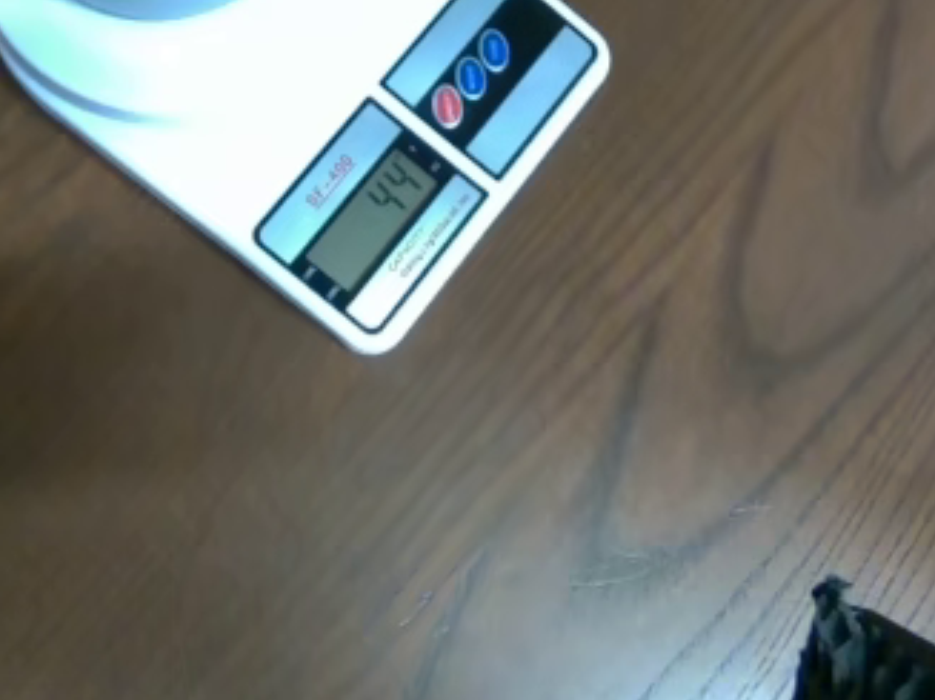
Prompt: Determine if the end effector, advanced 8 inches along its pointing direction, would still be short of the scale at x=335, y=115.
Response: yes

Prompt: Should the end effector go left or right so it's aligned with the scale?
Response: left

